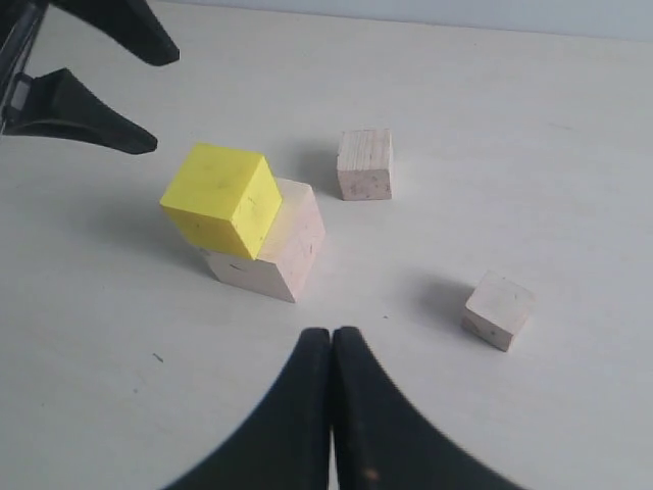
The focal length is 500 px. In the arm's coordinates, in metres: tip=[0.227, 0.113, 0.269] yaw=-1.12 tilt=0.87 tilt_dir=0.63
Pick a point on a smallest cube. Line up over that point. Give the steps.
Smallest cube: pixel (500, 305)
Going straight down, the gripper lands at: (396, 459)
Gap right in the picture ~ 0.085 m
Gap up in the picture ~ 0.104 m
Picture right, in the arm's axes = (cos(yaw), sin(yaw)) = (cos(-1.12), sin(-1.12)) = (0.436, -0.900)
Picture up, in the arm's axes = (-sin(yaw), cos(yaw)) = (0.900, 0.436)
Move = gap right * picture right + gap up * picture up = 0.085 * (0.436, -0.900) + 0.104 * (0.900, 0.436) = (0.131, -0.031) m
New position = tip + move = (0.227, 0.113) + (0.131, -0.031) = (0.358, 0.082) m
Length of the move = sqrt(0.131**2 + (-0.031)**2) = 0.135 m
Lined up to begin with (within 0.02 m)? 0.135 >= 0.02, so no
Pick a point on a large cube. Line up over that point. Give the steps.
Large cube: pixel (278, 275)
Going straight down, the gripper lands at: (396, 459)
Gap right in the picture ~ -0.087 m
Gap up in the picture ~ 0.133 m
Picture right, in the arm's axes = (cos(yaw), sin(yaw)) = (cos(-1.12), sin(-1.12)) = (0.436, -0.900)
Picture up, in the arm's axes = (-sin(yaw), cos(yaw)) = (0.900, 0.436)
Move = gap right * picture right + gap up * picture up = -0.087 * (0.436, -0.900) + 0.133 * (0.900, 0.436) = (0.082, 0.136) m
New position = tip + move = (0.227, 0.113) + (0.082, 0.136) = (0.309, 0.249) m
Length of the move = sqrt(0.082**2 + 0.136**2) = 0.159 m
Lined up to begin with (within 0.02 m)? 0.159 >= 0.02, so no
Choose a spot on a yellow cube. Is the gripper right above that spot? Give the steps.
Yellow cube: pixel (220, 199)
Going straight down, the gripper lands at: (396, 459)
Gap right in the picture ~ -0.109 m
Gap up in the picture ~ 0.160 m
Picture right, in the arm's axes = (cos(yaw), sin(yaw)) = (cos(-1.12), sin(-1.12)) = (0.436, -0.900)
Picture up, in the arm's axes = (-sin(yaw), cos(yaw)) = (0.900, 0.436)
Move = gap right * picture right + gap up * picture up = -0.109 * (0.436, -0.900) + 0.160 * (0.900, 0.436) = (0.096, 0.168) m
New position = tip + move = (0.227, 0.113) + (0.096, 0.168) = (0.323, 0.281) m
Length of the move = sqrt(0.096**2 + 0.168**2) = 0.193 m
Lined up (within 0.02 m)? 0.193 >= 0.02, so no
